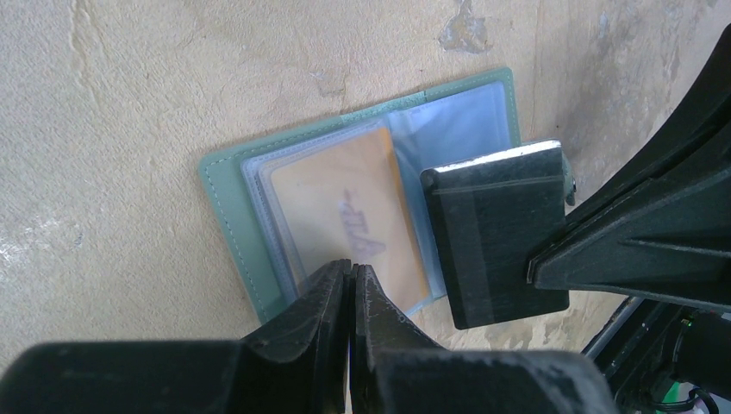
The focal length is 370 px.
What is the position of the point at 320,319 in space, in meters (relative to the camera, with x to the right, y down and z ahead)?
(-0.012, 0.026, 0.086)

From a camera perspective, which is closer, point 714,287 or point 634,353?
point 714,287

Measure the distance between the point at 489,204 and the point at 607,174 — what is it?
16.2 centimetres

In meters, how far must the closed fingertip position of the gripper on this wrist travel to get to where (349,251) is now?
0.010

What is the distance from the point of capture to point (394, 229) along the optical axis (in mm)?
165

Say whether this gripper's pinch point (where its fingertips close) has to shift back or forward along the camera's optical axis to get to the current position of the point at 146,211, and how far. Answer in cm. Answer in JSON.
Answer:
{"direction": "back", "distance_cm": 2.1}

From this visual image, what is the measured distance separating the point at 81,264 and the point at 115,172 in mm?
32

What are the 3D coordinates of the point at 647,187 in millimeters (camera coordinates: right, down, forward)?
(105, -8, 139)

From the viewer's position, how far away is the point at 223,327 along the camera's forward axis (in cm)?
14.7

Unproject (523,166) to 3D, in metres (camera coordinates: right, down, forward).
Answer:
(0.059, -0.016, 0.142)

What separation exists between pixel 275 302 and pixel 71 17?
0.114 meters

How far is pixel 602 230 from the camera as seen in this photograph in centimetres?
14.5

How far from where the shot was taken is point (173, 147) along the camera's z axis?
0.422ft

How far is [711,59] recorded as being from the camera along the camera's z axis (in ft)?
0.471

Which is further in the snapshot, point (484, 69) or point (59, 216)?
point (484, 69)

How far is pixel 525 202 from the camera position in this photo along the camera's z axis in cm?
14.9

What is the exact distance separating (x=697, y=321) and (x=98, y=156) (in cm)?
43.5

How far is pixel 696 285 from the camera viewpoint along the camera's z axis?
14.7 cm

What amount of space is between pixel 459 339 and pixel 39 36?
221mm

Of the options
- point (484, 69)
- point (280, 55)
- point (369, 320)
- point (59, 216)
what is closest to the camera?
point (369, 320)

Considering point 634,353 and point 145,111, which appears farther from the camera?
point 634,353

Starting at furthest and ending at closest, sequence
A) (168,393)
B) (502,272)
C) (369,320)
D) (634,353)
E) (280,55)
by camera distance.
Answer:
(634,353)
(502,272)
(280,55)
(369,320)
(168,393)

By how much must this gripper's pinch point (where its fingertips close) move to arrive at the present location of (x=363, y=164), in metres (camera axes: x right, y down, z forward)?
(0.004, -0.043, 0.006)

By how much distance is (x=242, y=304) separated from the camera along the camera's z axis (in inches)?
5.86

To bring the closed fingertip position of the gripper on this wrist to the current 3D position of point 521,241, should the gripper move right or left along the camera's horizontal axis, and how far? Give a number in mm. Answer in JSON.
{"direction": "right", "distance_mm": 71}

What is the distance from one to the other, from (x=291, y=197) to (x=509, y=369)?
0.396 feet

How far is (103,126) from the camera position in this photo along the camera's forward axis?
0.118 m
